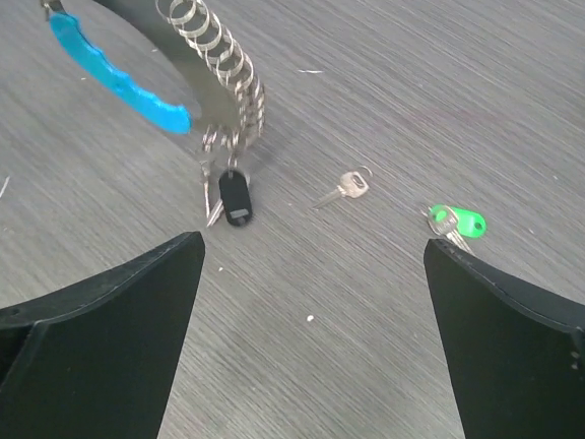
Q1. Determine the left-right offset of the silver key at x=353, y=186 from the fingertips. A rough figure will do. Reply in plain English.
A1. Around 33 mm right.

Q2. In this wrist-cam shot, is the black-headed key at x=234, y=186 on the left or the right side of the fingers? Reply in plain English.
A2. Pretty sure it's left.

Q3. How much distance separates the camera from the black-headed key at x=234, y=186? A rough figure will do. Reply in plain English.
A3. The depth is 324 mm.

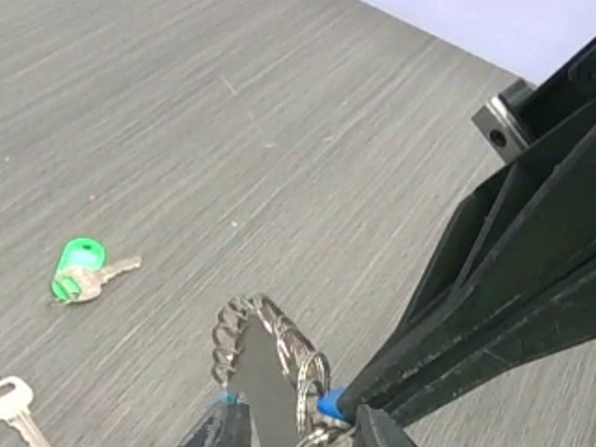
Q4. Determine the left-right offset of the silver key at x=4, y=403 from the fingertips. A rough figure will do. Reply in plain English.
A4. Around 148 mm left.

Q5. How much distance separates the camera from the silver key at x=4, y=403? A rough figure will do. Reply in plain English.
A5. The depth is 354 mm.

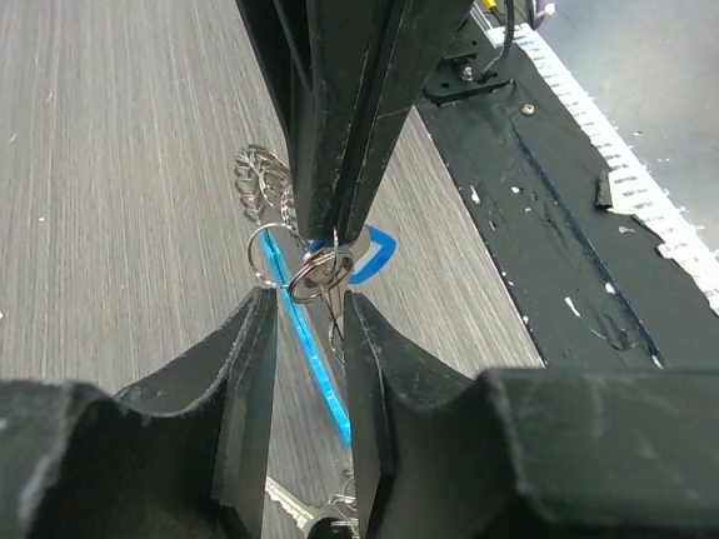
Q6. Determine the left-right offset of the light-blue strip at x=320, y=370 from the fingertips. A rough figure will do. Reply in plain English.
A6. Around 4 mm right.

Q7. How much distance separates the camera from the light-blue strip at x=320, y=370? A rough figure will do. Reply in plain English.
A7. The depth is 270 mm.

